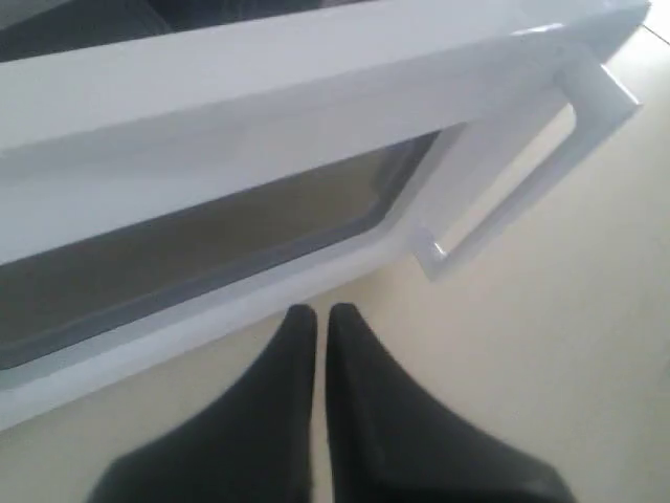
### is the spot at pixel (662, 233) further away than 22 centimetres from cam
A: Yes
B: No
A

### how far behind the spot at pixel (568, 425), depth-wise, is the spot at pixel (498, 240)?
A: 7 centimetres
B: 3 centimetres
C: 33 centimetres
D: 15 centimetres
A

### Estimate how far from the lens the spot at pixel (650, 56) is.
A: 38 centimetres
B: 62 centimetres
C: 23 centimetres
B

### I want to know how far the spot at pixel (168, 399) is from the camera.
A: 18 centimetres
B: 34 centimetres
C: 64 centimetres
B

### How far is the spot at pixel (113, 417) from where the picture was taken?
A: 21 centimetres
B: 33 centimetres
B

